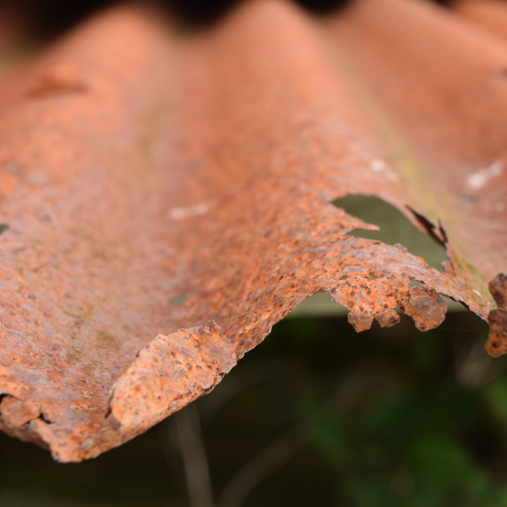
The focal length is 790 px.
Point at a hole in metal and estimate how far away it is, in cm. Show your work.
Pixel: (394, 227)
Edges: (334, 200), (446, 257)
Apparent span = √((446 − 334)² + (257 − 200)²) = 126 px
True span ≈ 2.7 cm
Distance = focal length × true span / apparent span = 790 × 2.7 / 126 = 16.9 cm
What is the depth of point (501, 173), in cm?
20.7
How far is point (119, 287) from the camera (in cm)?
17.4
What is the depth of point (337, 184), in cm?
17.5
